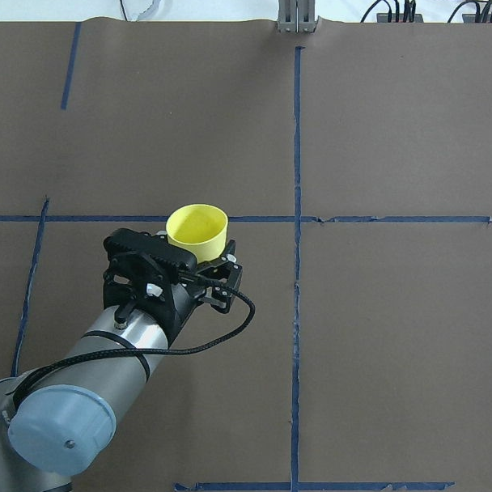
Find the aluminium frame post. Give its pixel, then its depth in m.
(296, 14), 0.992 m
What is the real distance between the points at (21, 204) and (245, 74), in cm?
43.2
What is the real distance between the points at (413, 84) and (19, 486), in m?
0.847
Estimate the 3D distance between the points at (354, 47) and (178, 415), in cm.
70.7
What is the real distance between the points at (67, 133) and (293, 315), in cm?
49.4
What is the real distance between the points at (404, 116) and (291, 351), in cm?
45.5
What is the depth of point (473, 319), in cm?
84.5
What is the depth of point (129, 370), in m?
0.515
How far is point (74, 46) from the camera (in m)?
1.016
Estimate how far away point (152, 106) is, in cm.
97.2
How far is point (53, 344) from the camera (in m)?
0.823
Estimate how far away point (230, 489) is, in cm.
75.6
